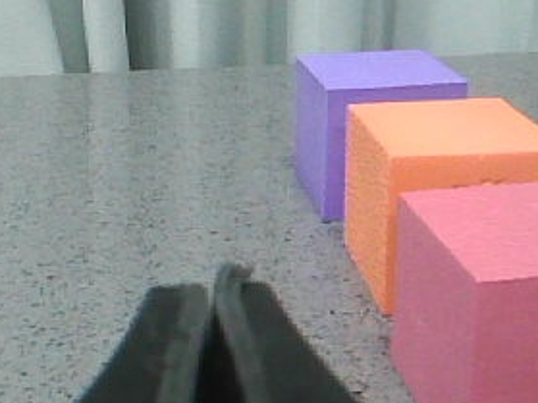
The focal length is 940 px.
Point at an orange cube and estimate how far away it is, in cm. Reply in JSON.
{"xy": [450, 141], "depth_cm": 32.4}
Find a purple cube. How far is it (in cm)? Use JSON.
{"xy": [334, 81], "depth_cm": 40.0}
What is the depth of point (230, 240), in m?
0.392
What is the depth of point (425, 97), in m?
0.395
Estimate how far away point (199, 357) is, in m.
0.103
